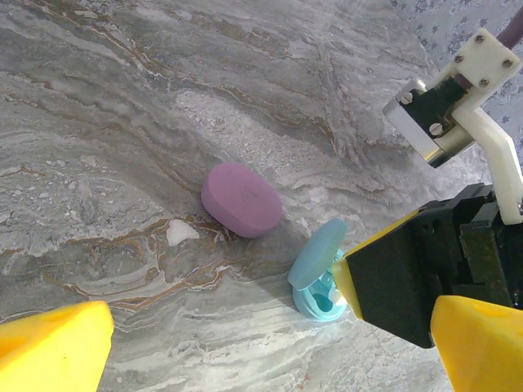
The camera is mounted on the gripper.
Query: Given the gripper's current pointing direction, how far ahead of the fingertips is the teal charging case near (323, 301)? (in cm)
Result: 10.1 cm
Query: Check the distance from my fingertips to the pink case near (243, 198). (in cm)
Result: 13.2 cm
Query: Align with the teal charging case near (323, 301): left or right?
Result: Right
